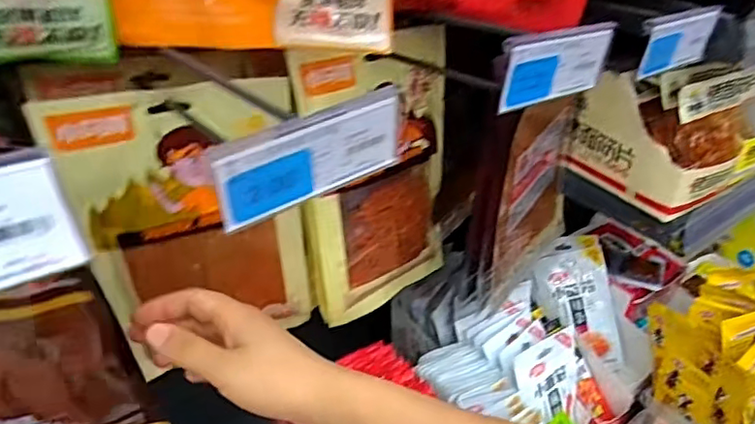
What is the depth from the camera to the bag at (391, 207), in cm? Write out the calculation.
Opposite edges: (326, 50), (353, 321)
True size across the line of sight ~ 25.5 cm
Size in pixels = sqrt((353 - 326)**2 + (321 - 50)**2) = 272 px
Focal length ~ 600 px
Depth = focal length * true size / size in pixels = 600 * 25.5 / 272 = 56.2 cm
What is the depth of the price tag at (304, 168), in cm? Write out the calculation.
Opposite edges: (217, 192), (400, 126)
True size across the line of sight ~ 9.2 cm
Size in pixels = sqrt((400 - 217)**2 + (192 - 126)**2) = 195 px
Depth = focal length * true size / size in pixels = 600 * 9.2 / 195 = 28.3 cm
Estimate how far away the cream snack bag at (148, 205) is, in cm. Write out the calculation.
Opposite edges: (23, 106), (308, 318)
True size across the line of sight ~ 28.5 cm
Size in pixels = sqrt((308 - 23)**2 + (318 - 106)**2) = 355 px
Depth = focal length * true size / size in pixels = 600 * 28.5 / 355 = 48.2 cm
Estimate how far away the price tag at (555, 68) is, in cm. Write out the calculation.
Opposite edges: (497, 113), (614, 25)
True size across the line of sight ~ 9.1 cm
Size in pixels = sqrt((614 - 497)**2 + (113 - 25)**2) = 146 px
Depth = focal length * true size / size in pixels = 600 * 9.1 / 146 = 37.4 cm
